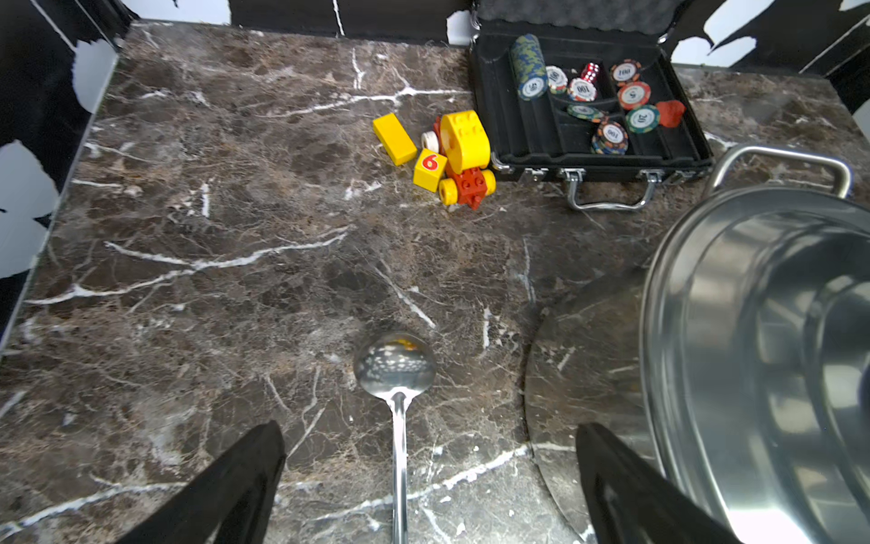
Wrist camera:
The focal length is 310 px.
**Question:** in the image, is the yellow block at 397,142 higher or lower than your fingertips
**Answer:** higher

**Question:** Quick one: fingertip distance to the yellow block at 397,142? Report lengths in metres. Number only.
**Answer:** 0.327

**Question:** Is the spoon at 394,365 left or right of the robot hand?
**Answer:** left

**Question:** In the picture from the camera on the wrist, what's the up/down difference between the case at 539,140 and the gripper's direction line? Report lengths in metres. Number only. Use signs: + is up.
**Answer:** 0.043

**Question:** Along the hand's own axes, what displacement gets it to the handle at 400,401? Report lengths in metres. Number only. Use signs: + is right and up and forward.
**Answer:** -0.022, -0.112, 0.108

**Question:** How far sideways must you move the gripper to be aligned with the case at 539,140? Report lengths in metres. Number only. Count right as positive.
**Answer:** 0.145

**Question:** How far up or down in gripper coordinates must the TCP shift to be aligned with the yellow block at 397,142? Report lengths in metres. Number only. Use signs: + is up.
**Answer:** 0.045

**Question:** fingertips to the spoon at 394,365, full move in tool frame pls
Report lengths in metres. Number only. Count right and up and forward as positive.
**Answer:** -0.028, -0.098, 0.129

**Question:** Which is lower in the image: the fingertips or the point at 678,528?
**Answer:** the point at 678,528

